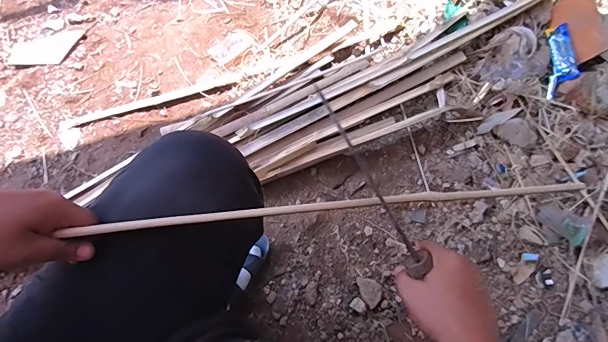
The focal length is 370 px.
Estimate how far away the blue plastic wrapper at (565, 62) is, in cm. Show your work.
Opposite edges: (556, 27), (554, 97)
Real size: about 17.0 cm
Apparent size = sqrt((556 - 554)^2 + (97 - 27)^2) = 70 px
Distance from the camera = focal length * real size / apparent size = 370 * 17.0 / 70 = 89.9 cm
